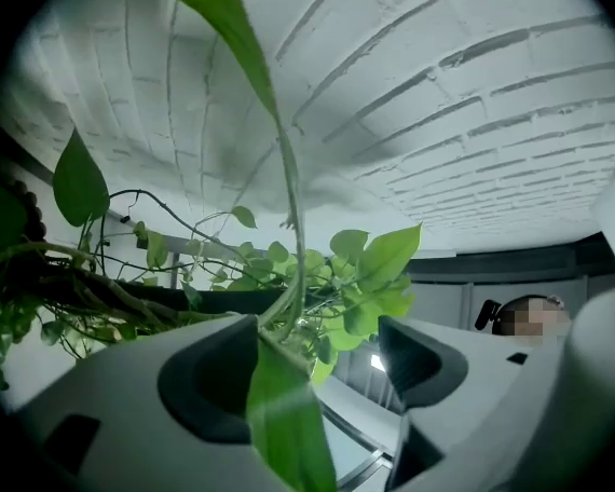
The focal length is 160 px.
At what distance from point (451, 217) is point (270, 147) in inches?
26.82

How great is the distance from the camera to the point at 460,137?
0.169 m

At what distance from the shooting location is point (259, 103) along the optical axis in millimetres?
181

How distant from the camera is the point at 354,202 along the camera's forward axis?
49.4cm

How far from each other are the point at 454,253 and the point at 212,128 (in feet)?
6.020

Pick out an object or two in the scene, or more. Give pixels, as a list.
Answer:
- leaf (288, 428)

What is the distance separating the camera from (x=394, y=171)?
0.997 ft

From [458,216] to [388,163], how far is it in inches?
18.41

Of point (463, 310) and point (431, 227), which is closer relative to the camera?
point (431, 227)

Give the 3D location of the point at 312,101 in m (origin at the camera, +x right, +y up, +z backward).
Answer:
(0.003, 0.196, -0.176)

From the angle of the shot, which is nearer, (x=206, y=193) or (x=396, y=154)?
(x=396, y=154)

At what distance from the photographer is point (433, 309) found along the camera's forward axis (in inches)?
62.68

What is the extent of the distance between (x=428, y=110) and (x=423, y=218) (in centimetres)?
52.1

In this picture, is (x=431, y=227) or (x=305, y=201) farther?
(x=431, y=227)

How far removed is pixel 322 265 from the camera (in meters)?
0.706

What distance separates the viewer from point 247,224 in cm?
54.5

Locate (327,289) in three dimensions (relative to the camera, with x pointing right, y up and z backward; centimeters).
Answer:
(6.6, -14.8, -53.7)

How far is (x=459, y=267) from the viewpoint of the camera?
1.603 m
